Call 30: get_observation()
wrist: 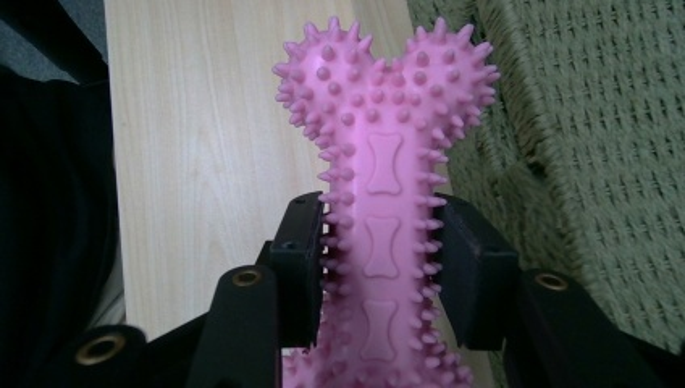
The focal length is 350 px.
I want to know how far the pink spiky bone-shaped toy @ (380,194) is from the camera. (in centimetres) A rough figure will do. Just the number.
8
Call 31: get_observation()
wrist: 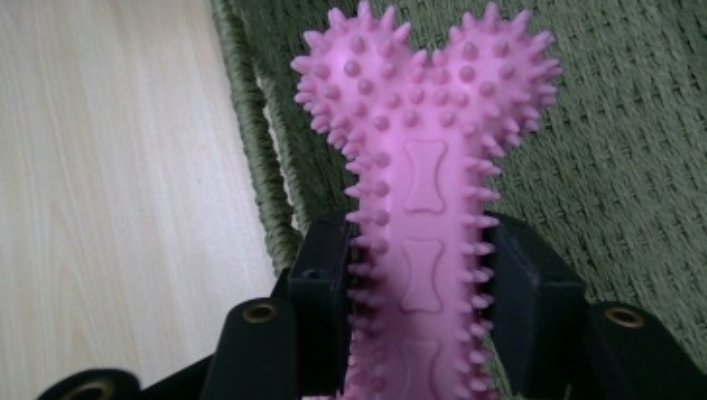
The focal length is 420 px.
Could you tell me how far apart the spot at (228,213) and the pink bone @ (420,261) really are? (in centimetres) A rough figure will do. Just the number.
21
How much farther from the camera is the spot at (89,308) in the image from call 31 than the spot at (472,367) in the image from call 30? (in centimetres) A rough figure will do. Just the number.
5
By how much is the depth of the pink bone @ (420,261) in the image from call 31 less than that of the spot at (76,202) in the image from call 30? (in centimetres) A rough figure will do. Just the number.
25
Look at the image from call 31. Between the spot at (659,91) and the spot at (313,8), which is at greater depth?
spot at (313,8)
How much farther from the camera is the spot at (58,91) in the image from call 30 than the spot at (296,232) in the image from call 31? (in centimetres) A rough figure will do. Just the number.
23
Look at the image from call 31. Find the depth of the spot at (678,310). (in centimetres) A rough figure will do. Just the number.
21
